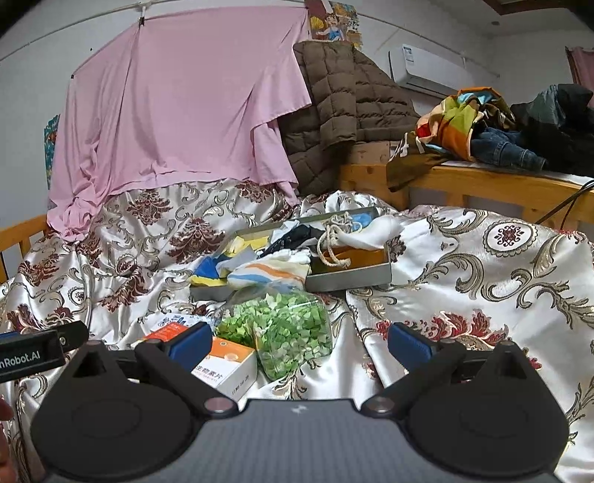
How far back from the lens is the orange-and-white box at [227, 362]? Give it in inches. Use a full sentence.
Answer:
The orange-and-white box at [227, 362] appears at a camera distance of 10.1 inches.
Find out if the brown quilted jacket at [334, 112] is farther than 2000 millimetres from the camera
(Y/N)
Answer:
N
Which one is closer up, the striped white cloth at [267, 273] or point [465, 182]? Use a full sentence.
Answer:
In the comparison between the striped white cloth at [267, 273] and point [465, 182], the closer to the camera is the striped white cloth at [267, 273].
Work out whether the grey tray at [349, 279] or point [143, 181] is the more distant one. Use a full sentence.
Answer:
Between the grey tray at [349, 279] and point [143, 181], the greater distance from the camera belongs to point [143, 181].
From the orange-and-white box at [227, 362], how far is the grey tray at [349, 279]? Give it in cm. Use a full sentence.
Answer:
The distance of the orange-and-white box at [227, 362] from the grey tray at [349, 279] is about 22.1 centimetres.
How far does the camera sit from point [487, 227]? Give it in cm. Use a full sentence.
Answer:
Looking through the camera, point [487, 227] is about 33.0 centimetres away.
